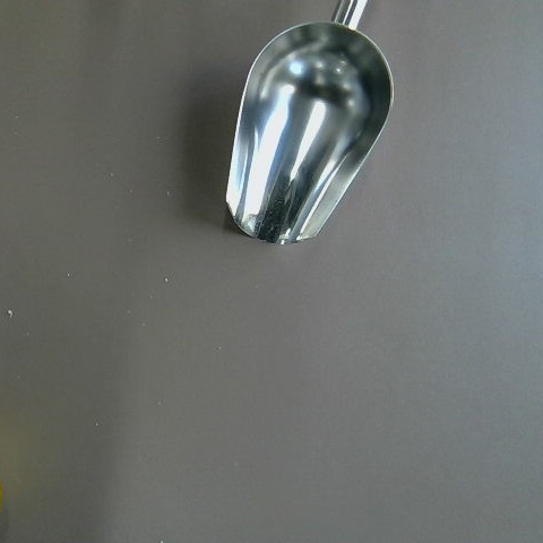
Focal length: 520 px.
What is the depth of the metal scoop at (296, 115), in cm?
35.3
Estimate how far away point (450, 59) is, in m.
0.392
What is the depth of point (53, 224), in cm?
37.9
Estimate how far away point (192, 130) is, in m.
0.386
